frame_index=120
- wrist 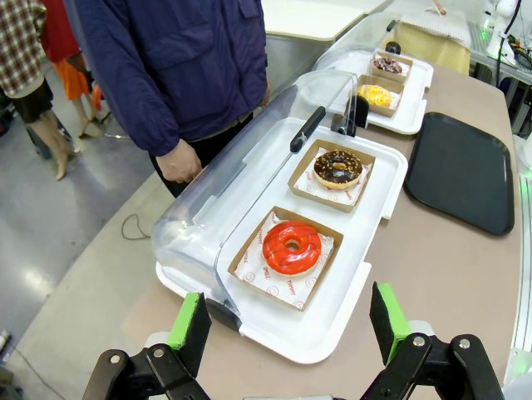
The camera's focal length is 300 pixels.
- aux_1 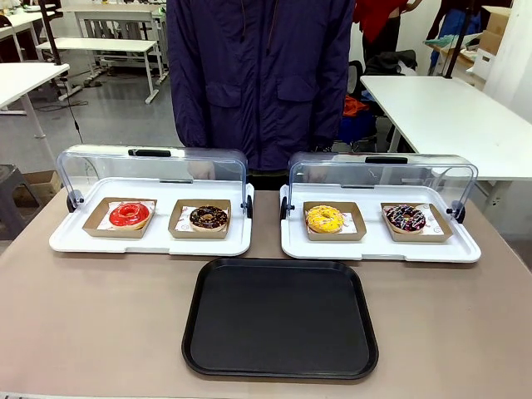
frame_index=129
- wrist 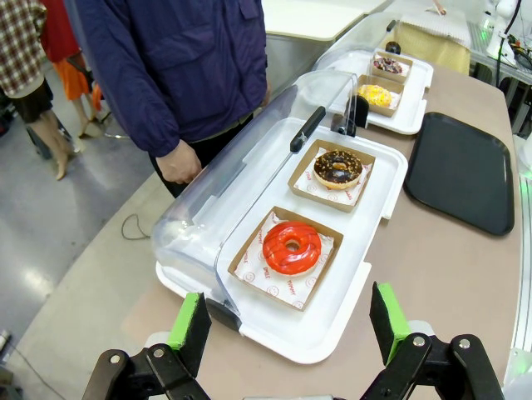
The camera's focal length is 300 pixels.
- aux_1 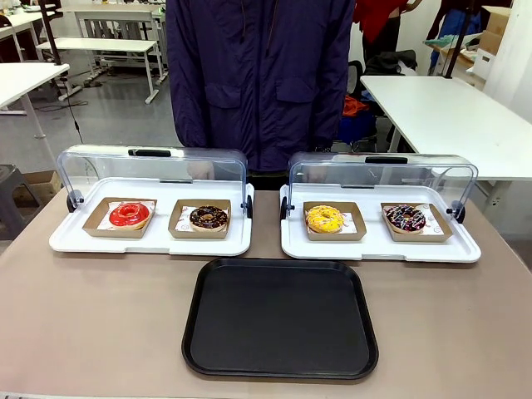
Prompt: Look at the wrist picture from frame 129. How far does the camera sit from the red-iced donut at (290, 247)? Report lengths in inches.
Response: 18.5 in.

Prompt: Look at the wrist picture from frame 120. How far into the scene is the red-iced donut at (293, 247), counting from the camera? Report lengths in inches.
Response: 18.5 in.

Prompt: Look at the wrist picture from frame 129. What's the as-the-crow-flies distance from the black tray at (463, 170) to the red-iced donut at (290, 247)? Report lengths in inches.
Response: 17.4 in.

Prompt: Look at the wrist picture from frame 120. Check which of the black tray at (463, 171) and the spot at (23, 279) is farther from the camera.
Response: The spot at (23, 279).

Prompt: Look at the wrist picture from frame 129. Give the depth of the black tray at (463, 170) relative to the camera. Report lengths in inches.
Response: 22.7 in.

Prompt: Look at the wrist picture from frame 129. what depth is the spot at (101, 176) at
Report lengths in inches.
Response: 79.7 in.

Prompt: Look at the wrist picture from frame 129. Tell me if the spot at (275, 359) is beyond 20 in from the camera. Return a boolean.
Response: False

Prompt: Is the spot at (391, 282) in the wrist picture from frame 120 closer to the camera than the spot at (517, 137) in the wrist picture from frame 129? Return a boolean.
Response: True

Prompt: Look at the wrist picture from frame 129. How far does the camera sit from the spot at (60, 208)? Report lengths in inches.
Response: 73.4 in.

